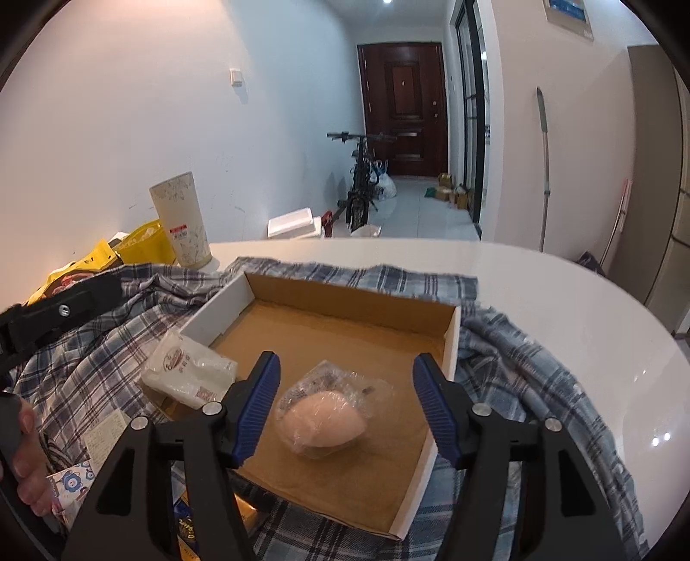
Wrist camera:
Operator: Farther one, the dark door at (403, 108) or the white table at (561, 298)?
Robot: the dark door
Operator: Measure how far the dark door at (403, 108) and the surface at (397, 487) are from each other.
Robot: 4021 mm
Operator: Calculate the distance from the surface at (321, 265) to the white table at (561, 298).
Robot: 342 mm
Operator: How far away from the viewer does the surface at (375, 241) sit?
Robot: 431 mm
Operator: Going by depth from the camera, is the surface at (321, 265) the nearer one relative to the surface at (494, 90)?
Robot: yes
